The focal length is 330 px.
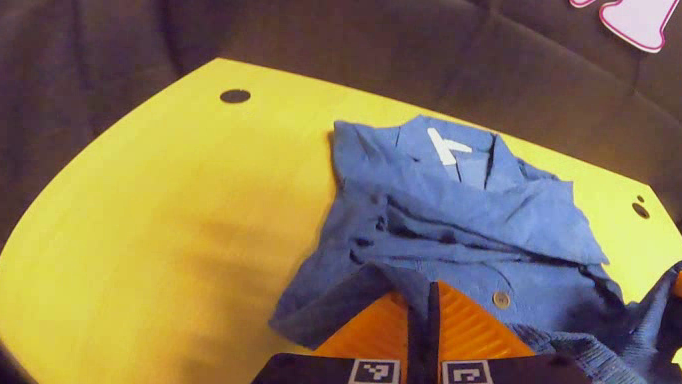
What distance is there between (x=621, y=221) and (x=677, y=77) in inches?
13.51

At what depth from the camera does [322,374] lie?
7.4cm

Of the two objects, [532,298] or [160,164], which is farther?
[160,164]

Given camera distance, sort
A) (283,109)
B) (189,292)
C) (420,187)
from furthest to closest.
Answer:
1. (283,109)
2. (420,187)
3. (189,292)

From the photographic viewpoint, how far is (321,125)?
507mm

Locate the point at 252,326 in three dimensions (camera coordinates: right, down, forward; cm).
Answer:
(-8.8, 13.9, 26.6)

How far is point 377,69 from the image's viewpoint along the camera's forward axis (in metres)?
0.549

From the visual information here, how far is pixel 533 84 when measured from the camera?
18.20 inches

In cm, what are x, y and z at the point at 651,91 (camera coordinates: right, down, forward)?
(55.5, -21.1, 34.8)

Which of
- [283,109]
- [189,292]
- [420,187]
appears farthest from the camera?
[283,109]

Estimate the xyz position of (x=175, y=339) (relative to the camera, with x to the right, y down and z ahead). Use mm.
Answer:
(-163, 152, 239)

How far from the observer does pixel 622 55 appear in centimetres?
33.3

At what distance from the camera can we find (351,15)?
0.464 m

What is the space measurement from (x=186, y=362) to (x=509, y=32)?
0.654 meters

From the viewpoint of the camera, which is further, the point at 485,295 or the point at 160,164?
the point at 160,164

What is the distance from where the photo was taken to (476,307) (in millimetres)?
110

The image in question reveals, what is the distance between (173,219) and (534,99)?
2.015 ft

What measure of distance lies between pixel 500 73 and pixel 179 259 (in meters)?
0.580

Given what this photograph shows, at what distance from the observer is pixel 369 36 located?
1.615ft

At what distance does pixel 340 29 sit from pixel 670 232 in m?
0.821

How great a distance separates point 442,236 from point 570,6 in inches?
17.71

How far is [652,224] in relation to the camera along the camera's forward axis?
41.4 centimetres
